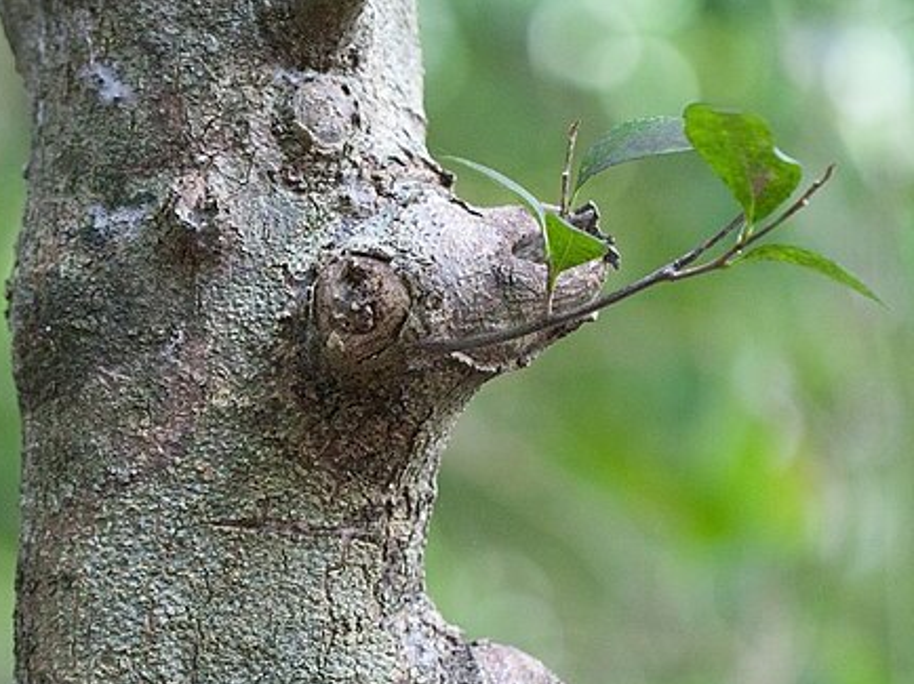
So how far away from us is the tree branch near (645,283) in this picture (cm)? 72.0 centimeters
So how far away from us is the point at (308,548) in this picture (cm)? 78.0 centimeters
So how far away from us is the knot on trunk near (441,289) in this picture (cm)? 76.0 centimeters
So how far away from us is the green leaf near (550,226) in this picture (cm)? 74.5 centimeters
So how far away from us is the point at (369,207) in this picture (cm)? 79.7 centimeters
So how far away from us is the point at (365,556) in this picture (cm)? 78.8 centimeters
